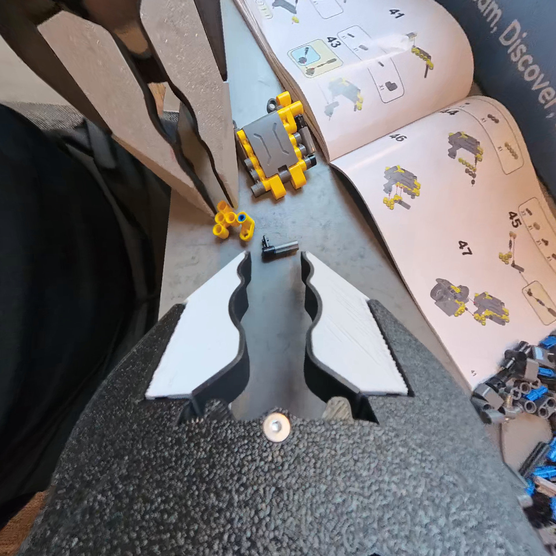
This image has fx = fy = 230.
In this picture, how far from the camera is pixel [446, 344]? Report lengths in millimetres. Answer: It's 157 millimetres away.
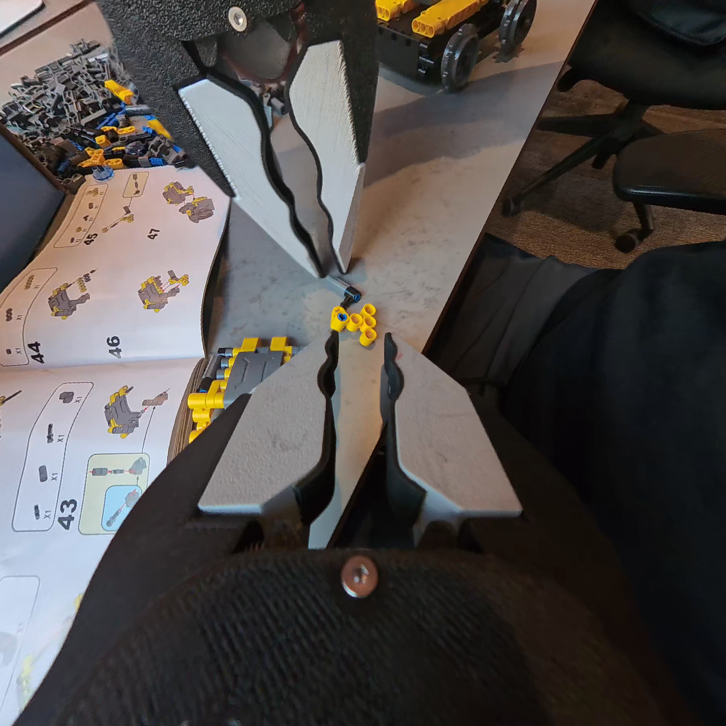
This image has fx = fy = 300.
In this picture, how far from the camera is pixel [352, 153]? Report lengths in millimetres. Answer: It's 138 millimetres away.
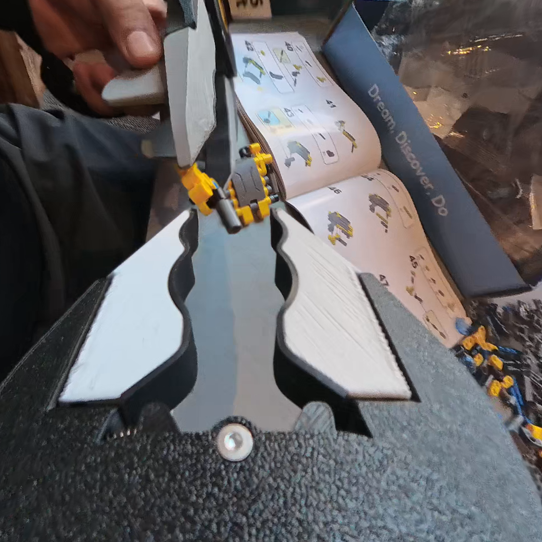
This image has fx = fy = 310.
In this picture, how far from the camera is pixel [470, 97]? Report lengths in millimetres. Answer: It's 314 millimetres away.
